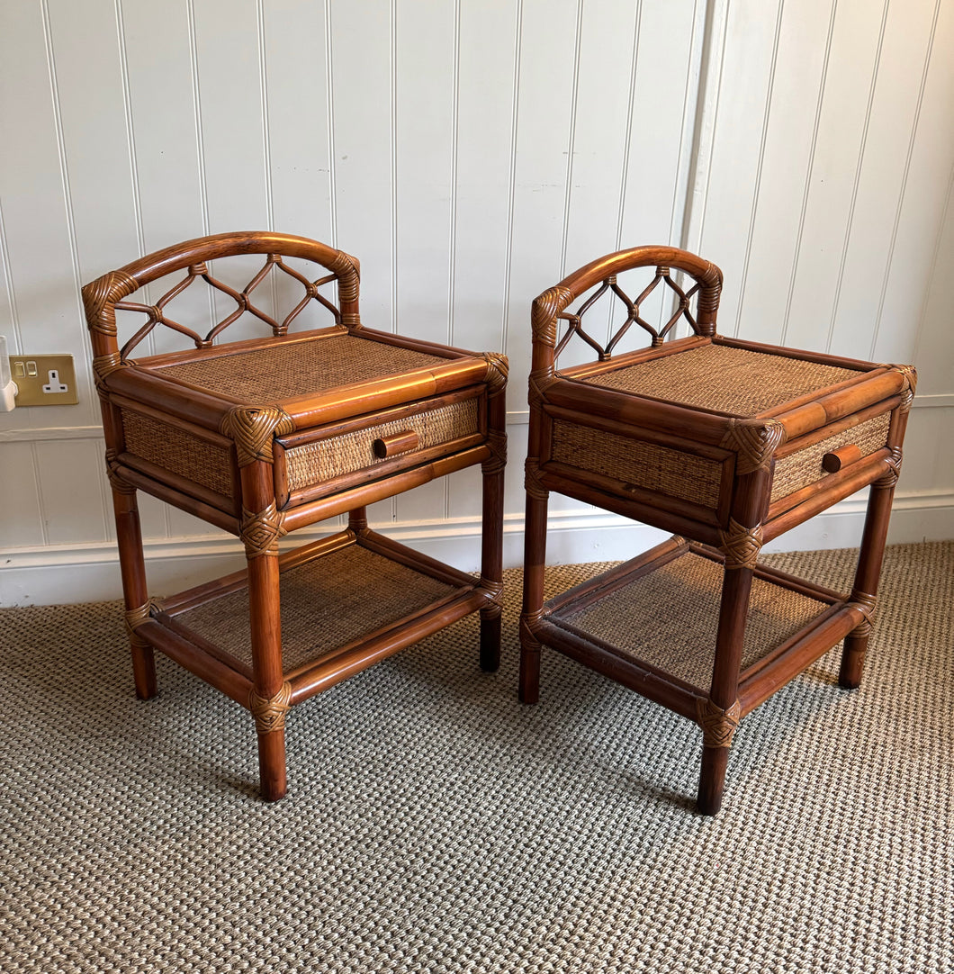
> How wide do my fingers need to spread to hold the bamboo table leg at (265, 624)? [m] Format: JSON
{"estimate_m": 0.037}
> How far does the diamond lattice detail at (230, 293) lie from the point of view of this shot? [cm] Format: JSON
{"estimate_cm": 203.2}
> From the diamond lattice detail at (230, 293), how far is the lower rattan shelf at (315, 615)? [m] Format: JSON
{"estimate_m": 0.482}
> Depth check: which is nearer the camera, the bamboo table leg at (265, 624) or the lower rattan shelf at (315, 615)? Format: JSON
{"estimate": "bamboo table leg"}
